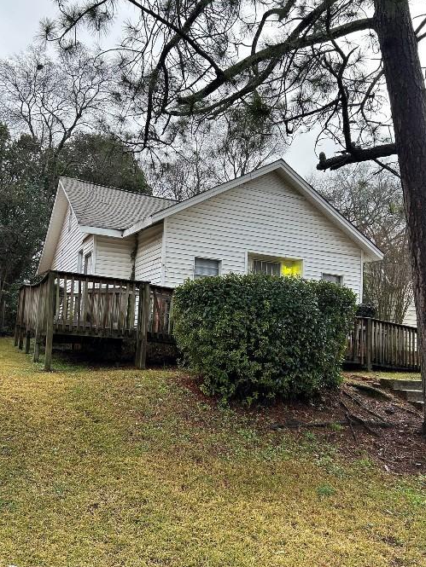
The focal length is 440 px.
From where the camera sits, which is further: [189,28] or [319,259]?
[319,259]

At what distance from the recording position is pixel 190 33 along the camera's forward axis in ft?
18.1

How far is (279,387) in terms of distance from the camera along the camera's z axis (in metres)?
5.77

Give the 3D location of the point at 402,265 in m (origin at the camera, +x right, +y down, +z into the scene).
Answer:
(8.20, -0.76, 19.46)

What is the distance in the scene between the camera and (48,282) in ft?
24.8

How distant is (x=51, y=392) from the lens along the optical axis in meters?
5.69

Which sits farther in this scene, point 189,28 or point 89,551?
point 189,28

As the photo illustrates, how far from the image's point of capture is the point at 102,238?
1158 centimetres

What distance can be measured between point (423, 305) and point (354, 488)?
8.10 ft

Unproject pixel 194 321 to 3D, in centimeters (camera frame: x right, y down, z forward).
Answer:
(-26, 52, 616)

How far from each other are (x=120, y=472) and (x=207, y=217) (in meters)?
8.29

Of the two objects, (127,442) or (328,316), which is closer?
(127,442)

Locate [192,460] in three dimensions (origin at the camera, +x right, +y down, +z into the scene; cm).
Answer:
(-20, 177, 438)

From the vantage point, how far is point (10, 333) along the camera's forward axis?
19.8 meters

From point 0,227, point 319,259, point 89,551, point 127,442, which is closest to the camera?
point 89,551

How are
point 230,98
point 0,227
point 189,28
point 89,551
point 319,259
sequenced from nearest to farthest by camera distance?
point 89,551
point 189,28
point 230,98
point 319,259
point 0,227

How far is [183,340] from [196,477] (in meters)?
2.48

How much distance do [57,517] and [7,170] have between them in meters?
21.9

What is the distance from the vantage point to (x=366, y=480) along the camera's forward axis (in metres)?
4.33

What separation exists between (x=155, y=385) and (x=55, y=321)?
95.4 inches

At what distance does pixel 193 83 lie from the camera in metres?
6.35

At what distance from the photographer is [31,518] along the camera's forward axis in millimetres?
3198

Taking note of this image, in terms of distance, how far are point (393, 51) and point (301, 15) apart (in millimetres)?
1251
